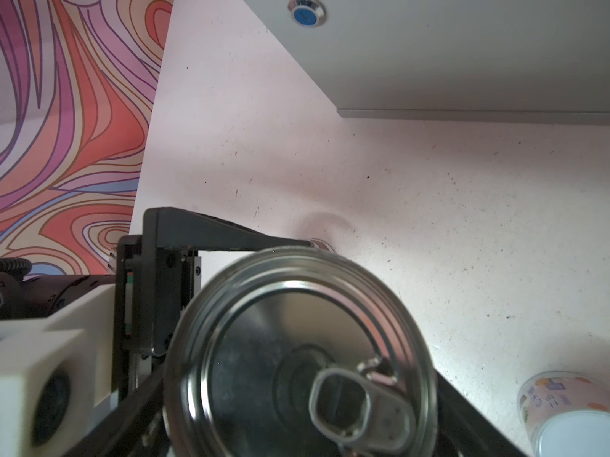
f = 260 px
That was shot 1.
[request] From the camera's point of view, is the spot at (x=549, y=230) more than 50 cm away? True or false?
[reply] false
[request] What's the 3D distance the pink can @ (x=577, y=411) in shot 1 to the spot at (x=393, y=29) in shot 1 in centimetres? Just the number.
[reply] 27.6
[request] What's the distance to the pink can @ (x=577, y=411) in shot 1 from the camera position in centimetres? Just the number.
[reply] 18.5
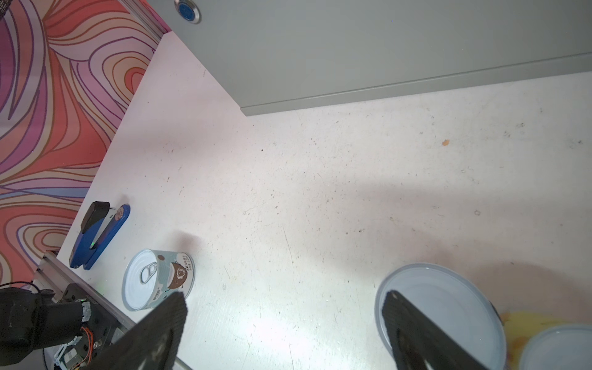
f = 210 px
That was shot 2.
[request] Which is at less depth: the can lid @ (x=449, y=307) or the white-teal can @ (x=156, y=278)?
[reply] can lid
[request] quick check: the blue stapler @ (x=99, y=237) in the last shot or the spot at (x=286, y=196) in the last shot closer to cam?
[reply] spot at (x=286, y=196) in the last shot
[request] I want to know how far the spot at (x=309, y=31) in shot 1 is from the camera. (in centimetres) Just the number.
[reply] 19.4
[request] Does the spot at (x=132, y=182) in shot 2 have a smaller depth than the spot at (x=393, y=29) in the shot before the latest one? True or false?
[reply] false
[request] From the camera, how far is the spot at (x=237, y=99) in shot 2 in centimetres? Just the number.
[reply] 35.3
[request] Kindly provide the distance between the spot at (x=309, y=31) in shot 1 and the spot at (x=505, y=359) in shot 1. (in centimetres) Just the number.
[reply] 32.3
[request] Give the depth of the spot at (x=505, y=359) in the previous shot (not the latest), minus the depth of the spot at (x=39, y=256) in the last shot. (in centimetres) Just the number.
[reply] -29.9
